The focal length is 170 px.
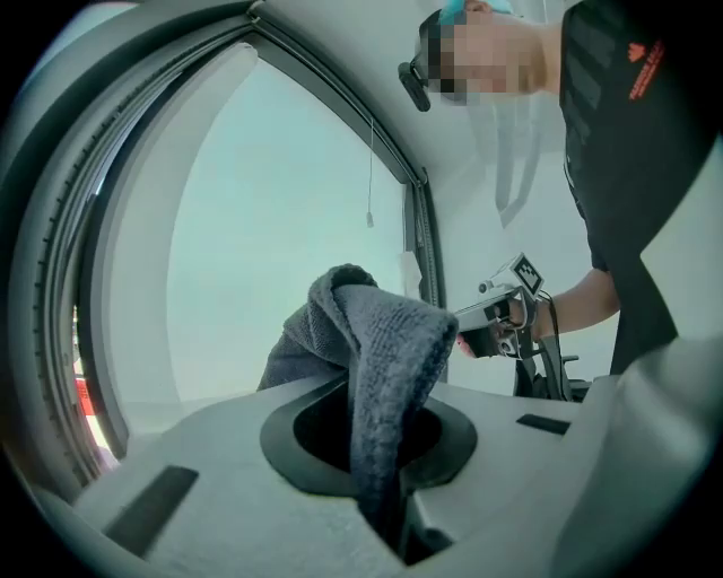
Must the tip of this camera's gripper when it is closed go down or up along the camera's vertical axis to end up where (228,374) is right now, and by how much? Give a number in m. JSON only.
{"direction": "down", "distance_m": 0.076}

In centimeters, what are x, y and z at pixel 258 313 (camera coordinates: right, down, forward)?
(-16.5, 4.3, 24.7)

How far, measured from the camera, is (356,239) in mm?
468

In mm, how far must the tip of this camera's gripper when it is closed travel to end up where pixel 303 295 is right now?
246

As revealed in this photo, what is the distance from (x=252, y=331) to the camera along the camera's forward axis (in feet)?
0.78

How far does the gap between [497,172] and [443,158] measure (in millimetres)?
254

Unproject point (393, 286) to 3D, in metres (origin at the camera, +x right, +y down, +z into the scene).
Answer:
(0.118, -0.001, 0.617)

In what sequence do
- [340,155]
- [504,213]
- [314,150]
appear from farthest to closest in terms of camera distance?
1. [504,213]
2. [340,155]
3. [314,150]

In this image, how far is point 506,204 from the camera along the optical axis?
51.6 cm

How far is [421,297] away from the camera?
2.149ft

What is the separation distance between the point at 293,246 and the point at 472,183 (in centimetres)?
77.1

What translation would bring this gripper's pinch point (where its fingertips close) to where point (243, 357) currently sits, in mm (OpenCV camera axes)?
(-188, 55, 109)

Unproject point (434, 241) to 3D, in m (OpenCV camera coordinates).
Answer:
(0.302, -0.190, 0.665)

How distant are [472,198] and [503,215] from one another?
0.14m

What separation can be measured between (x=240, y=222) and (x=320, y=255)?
0.565ft

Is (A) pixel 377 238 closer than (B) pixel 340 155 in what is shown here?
No

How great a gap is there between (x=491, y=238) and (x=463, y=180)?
302mm

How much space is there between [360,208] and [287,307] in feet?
1.21

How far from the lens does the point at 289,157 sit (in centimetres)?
29.6

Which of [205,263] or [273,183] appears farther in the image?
[273,183]

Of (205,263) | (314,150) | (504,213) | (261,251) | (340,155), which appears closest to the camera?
(205,263)

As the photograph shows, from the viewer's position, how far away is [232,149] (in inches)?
7.88

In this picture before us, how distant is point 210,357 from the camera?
18.2cm

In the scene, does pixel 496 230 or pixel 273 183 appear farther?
pixel 496 230

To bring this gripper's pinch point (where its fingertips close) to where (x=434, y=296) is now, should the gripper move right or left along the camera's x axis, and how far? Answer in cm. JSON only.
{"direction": "right", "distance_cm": 26.9}

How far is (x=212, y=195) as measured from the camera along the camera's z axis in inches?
7.45

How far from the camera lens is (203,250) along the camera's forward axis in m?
0.18
